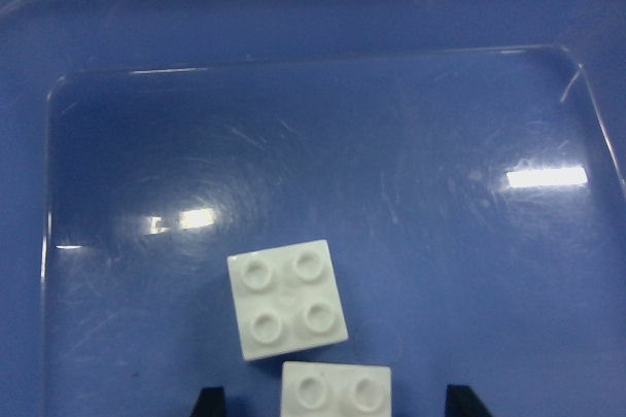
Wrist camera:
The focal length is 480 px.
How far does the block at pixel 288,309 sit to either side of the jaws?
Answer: Something like 1.5cm to the left.
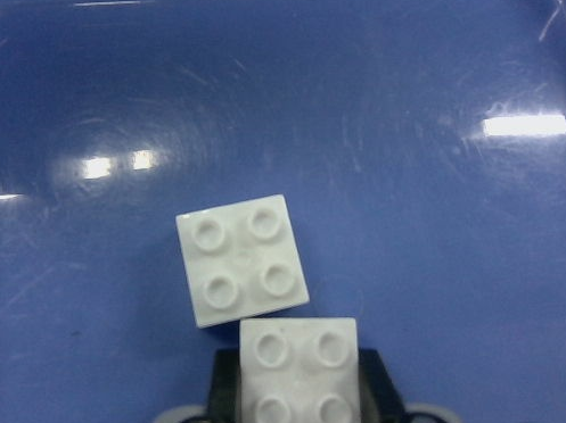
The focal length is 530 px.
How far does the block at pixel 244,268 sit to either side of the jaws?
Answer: Something like 1.5cm to the left.
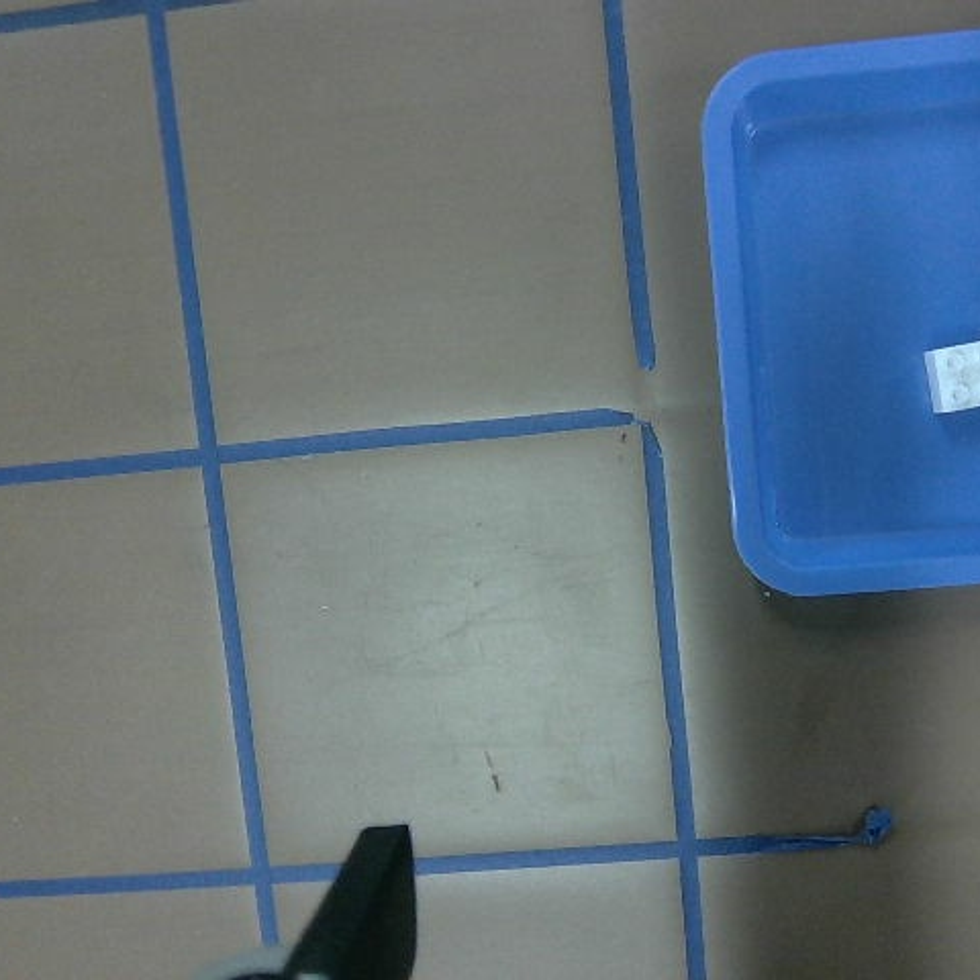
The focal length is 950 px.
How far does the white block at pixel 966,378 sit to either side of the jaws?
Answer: Something like 15.0cm to the right.
